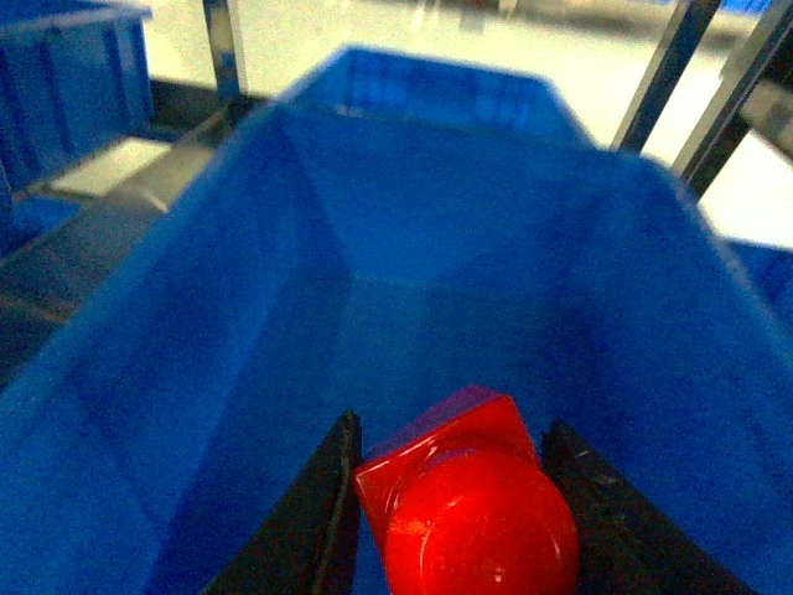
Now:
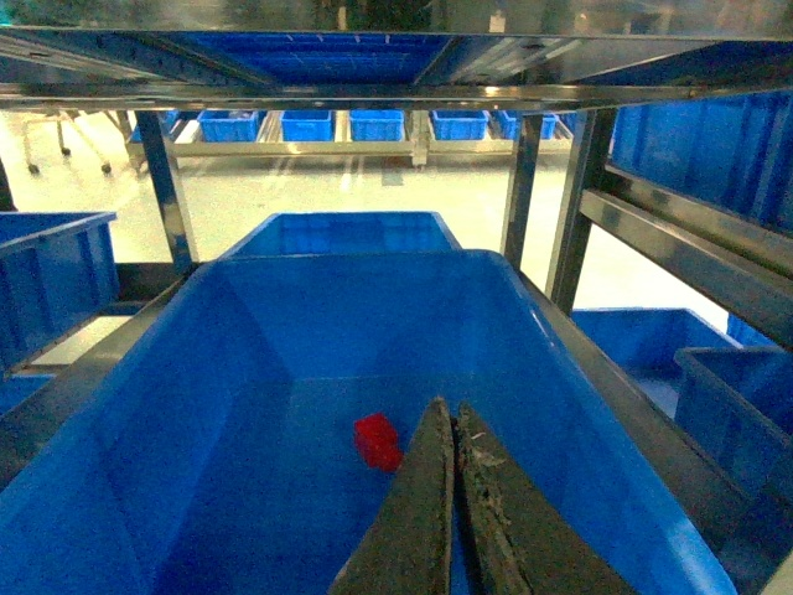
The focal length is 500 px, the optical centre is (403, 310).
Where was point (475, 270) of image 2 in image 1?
[626, 182]
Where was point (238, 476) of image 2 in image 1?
[278, 398]
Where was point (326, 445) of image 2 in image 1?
[387, 373]
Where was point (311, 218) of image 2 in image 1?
[390, 59]
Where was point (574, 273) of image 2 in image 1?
[700, 189]
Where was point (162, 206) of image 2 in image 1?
[209, 11]
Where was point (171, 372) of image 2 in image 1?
[204, 268]
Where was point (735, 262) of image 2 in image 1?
out of view
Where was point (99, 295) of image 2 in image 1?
[130, 113]
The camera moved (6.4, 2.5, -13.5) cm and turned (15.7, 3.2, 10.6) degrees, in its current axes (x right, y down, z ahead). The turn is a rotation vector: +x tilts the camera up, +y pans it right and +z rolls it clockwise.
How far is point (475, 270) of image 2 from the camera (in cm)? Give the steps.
Same point in image 1: (626, 182)
Lens distortion: small
Without the rotation = (626, 182) rotated by (-15.7, -3.2, -10.6) degrees = (572, 289)
Disparity in x = 572 − 475 = 97 px
Pixels from centre = 572 − 403 = 169 px
Depth = (focal length × move right − pixels from centre × move ahead) ÷ disparity = (500 × 6.4 − 169 × (-13.5)) ÷ 97 = (3200 − (-2281.5)) ÷ 97 = 5481.5 ÷ 97 = 56.5 cm
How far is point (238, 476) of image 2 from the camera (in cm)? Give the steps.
Same point in image 1: (278, 398)
Lens distortion: small
Without the rotation = (278, 398) rotated by (-15.7, -3.2, -10.6) degrees = (268, 580)
Disparity in y = 580 − 476 = 104 px
Pixels from centre = 580 − 310 = 270 px
Depth = (focal length × move down − pixels from centre × move ahead) ÷ disparity = (500 × 2.5 − 270 × (-13.5)) ÷ 104 = (1250 − (-3645)) ÷ 104 = 4895 ÷ 104 = 47.1 cm
